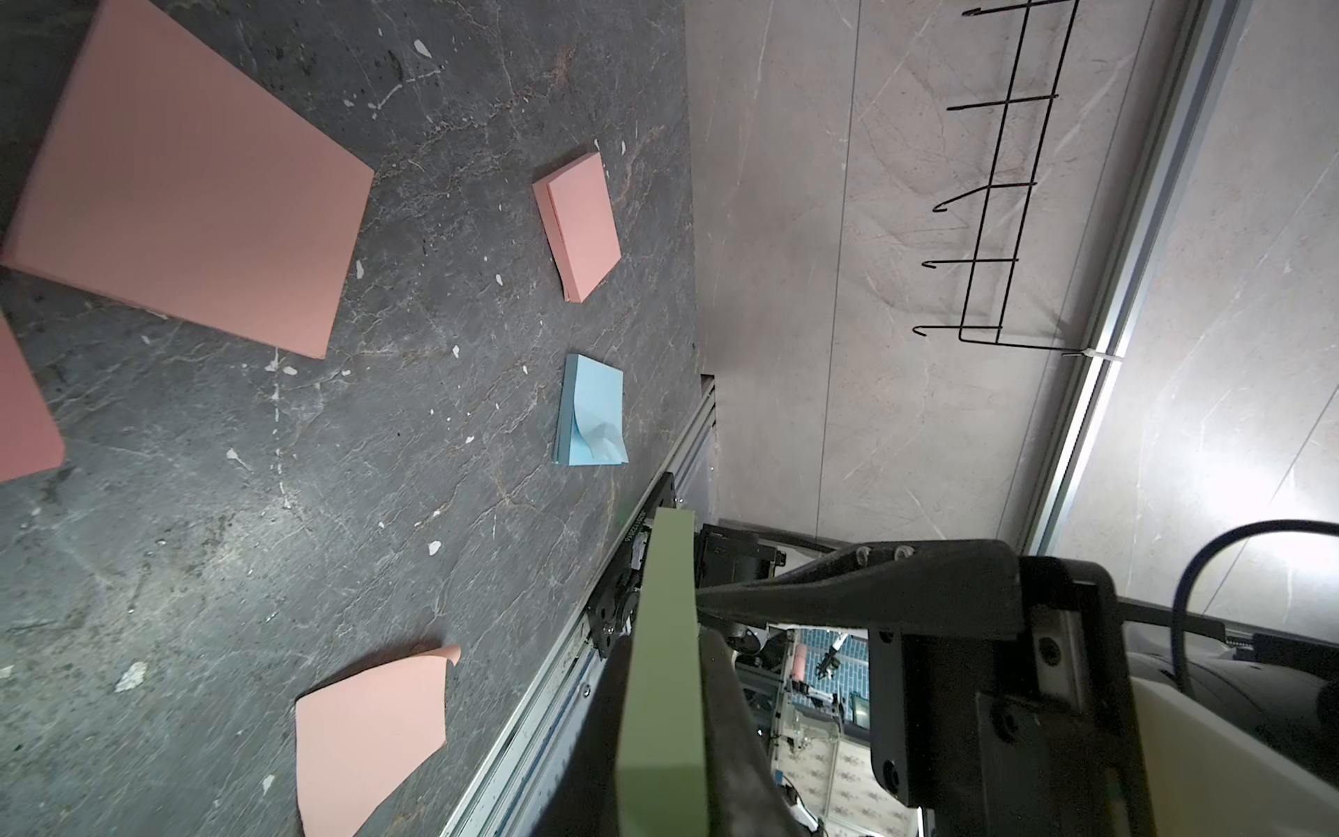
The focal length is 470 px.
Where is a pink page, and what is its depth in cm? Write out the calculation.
Pixel: (192, 204)
Edges: (159, 311), (234, 67)
Size in the image = sqrt((234 - 159)^2 + (311 - 67)^2) = 255 px
Real size: about 7.6 cm
Distance = focal length * real size / size in the image = 470 * 7.6 / 255 = 14.0 cm
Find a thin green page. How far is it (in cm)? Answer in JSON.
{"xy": [662, 745], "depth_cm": 5.9}
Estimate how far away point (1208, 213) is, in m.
0.466
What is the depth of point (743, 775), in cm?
6.2
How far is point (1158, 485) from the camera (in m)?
0.587
